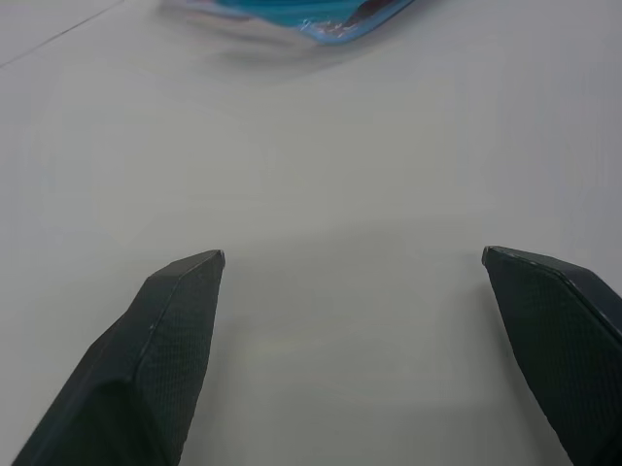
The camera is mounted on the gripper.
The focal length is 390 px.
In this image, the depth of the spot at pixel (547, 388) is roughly 7.3 centimetres.
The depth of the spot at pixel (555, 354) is 7.1 centimetres.
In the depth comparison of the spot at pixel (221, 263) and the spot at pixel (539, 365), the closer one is the spot at pixel (539, 365).
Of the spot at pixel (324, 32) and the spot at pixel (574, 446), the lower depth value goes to the spot at pixel (574, 446).
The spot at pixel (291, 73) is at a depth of 18.1 centimetres.
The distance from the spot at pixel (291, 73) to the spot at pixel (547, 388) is 16.2 centimetres.
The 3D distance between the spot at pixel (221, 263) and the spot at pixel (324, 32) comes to 13.3 centimetres.
